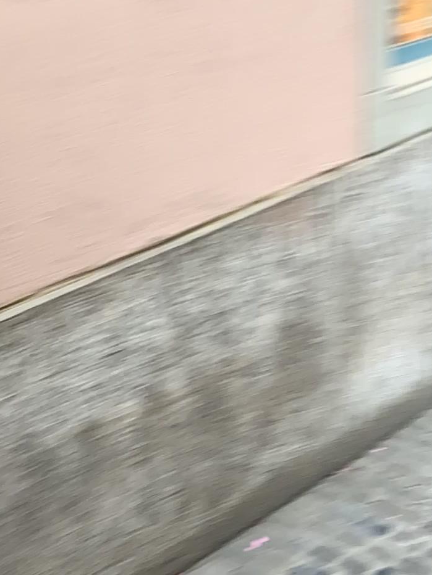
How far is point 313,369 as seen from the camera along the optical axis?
2.89m

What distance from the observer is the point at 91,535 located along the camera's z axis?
2284 mm

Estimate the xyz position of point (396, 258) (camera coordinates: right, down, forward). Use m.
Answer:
(0.59, -0.09, 3.18)

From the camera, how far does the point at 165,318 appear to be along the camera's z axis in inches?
93.4

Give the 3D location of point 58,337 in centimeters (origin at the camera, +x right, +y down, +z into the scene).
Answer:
(-33, 11, 210)

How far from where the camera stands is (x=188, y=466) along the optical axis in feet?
8.30

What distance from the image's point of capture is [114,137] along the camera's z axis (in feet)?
7.11

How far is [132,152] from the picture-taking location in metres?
2.22

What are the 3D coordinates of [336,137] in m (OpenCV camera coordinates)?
(0.33, -0.41, 2.74)

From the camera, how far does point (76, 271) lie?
2.10 meters

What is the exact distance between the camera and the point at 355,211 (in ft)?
9.72

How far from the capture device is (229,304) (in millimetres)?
2570
